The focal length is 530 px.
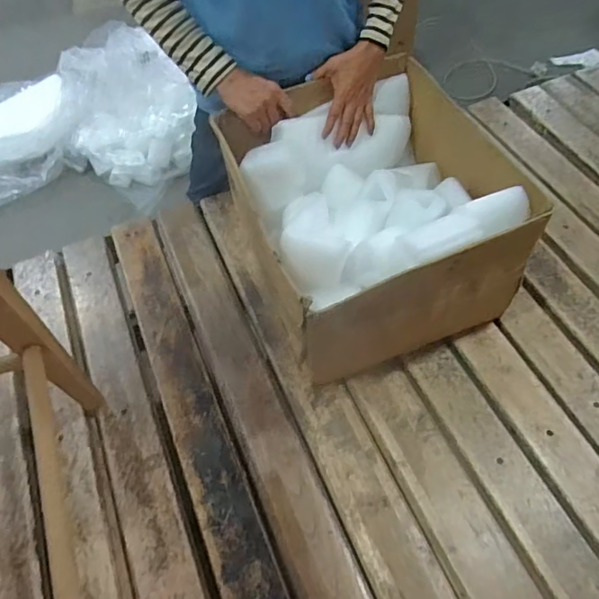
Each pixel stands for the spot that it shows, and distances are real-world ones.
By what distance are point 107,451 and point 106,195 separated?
4.695 feet

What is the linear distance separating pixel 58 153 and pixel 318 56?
147.6 cm

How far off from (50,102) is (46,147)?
313 mm

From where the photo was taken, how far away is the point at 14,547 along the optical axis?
2.498 ft

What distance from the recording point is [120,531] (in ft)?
2.532

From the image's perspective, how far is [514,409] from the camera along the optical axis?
0.845 m

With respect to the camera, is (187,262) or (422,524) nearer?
(422,524)

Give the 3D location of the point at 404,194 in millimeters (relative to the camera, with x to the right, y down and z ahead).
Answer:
(172, -172, 864)

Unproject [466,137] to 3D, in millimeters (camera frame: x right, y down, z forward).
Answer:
(284, -276, 896)

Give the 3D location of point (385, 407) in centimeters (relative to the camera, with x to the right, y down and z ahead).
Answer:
(14.1, 17.8, 86.4)

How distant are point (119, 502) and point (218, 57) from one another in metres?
0.732

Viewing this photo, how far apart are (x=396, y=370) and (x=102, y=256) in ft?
2.082

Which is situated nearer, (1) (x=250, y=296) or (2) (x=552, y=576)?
(2) (x=552, y=576)

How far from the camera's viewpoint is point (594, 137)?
117.7cm

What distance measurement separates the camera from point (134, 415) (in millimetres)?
874

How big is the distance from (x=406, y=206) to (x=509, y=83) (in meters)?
1.819

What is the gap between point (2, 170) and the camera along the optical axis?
78.47 inches

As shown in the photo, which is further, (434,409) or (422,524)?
(434,409)

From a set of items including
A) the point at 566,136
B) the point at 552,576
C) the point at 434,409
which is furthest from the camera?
the point at 566,136

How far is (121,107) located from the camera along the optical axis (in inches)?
79.38

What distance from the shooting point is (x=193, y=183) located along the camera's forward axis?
120.8cm

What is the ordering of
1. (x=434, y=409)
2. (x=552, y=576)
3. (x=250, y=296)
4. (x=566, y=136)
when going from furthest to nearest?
(x=566, y=136) → (x=250, y=296) → (x=434, y=409) → (x=552, y=576)

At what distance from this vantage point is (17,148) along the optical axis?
2.027 m
